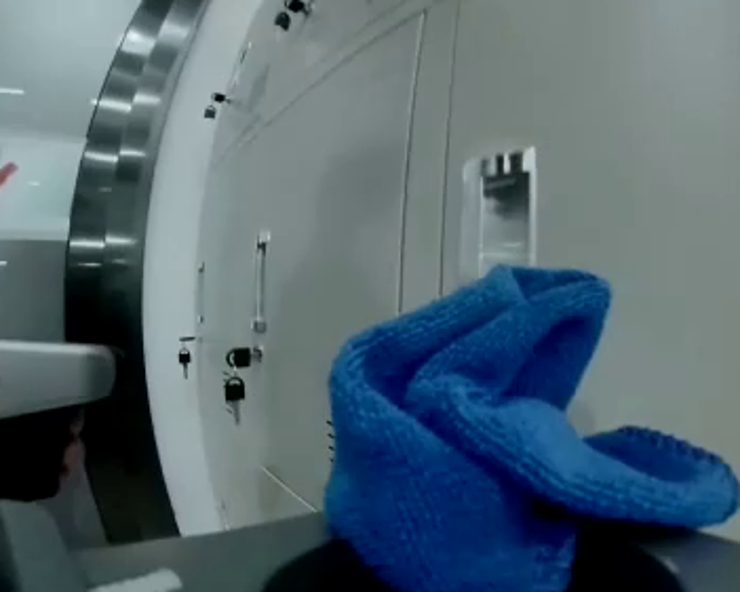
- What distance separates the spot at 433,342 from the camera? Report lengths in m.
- 0.068 meters
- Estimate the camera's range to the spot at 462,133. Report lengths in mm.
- 168 millimeters
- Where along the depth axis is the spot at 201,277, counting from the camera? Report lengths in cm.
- 60.7 centimeters
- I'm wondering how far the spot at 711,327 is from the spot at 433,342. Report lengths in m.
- 0.106 meters
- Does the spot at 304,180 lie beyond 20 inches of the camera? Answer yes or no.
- no
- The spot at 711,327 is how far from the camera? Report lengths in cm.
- 7.0 centimeters
